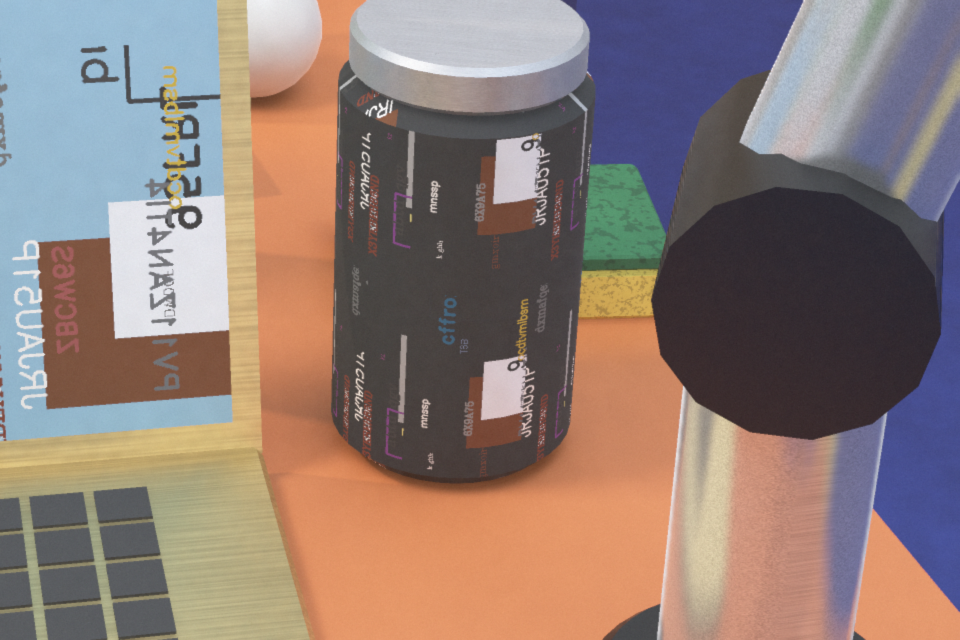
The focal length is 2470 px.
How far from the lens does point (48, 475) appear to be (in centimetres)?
75.0

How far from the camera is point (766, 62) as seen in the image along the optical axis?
306.3cm

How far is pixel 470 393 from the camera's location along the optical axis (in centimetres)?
75.5

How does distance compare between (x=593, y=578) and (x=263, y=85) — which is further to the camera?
(x=263, y=85)

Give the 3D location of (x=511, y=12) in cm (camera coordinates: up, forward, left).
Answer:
(9.3, 74.4, -0.9)

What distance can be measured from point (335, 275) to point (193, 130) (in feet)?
0.22

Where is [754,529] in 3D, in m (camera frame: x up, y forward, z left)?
(-0.050, 0.591, -0.066)

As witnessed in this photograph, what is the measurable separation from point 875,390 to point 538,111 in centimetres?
19.6

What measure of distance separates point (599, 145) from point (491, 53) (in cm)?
212.6

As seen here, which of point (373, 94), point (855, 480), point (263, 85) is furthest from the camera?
point (263, 85)

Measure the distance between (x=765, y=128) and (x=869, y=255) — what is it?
39 mm

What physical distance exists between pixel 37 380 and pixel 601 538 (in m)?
0.18

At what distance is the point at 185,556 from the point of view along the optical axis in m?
0.72

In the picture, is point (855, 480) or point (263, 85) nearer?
point (855, 480)

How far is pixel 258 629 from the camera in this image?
689 mm

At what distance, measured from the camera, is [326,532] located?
2.467 feet

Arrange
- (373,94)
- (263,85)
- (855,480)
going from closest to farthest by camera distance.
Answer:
(855,480) → (373,94) → (263,85)

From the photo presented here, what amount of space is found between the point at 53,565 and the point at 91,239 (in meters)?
0.10

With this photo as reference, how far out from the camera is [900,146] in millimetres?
537

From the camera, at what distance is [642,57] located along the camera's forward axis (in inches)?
120.42

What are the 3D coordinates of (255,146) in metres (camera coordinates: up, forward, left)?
(0.069, 0.981, 0.089)

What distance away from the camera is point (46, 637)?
681 millimetres

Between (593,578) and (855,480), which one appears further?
(593,578)
